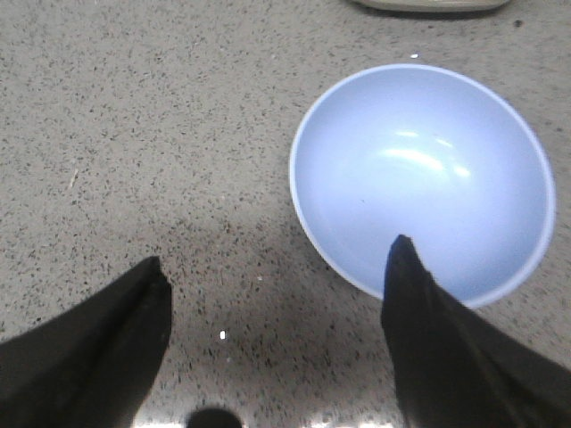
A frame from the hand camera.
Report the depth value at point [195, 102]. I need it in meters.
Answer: 0.300 m.
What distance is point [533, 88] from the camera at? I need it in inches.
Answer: 12.1 in.
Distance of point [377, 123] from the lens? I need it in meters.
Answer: 0.268 m.
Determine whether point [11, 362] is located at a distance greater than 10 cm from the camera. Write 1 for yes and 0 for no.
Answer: 0
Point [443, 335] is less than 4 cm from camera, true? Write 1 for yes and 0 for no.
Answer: 0
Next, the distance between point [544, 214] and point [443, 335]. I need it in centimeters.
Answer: 16.7 cm.
